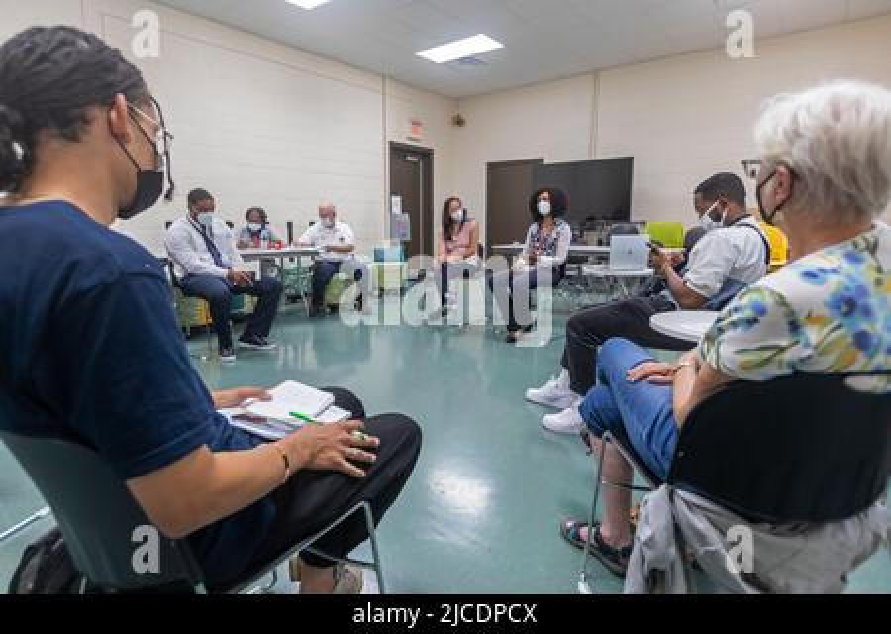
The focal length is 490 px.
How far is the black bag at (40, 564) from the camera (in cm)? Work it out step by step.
Edge pixels: (9, 581), (82, 581)
True size ≈ 12.3 cm
Apparent size = 82 - 9 = 73 px
Distance = focal length · true size / apparent size = 490 · 12.3 / 73 = 82.6 cm
